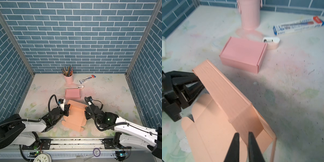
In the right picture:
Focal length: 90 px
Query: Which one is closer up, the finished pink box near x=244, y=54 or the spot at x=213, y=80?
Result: spot at x=213, y=80
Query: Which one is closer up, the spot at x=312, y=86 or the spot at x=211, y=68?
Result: spot at x=211, y=68
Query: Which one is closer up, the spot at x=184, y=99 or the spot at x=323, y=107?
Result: spot at x=184, y=99
